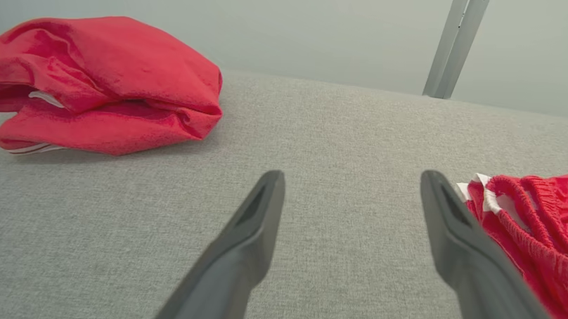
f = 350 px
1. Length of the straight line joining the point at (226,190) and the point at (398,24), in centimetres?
58.6
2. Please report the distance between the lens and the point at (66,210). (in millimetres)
267
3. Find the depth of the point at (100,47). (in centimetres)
29.6
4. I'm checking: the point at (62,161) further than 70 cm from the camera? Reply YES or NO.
NO
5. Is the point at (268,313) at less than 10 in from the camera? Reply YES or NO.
YES
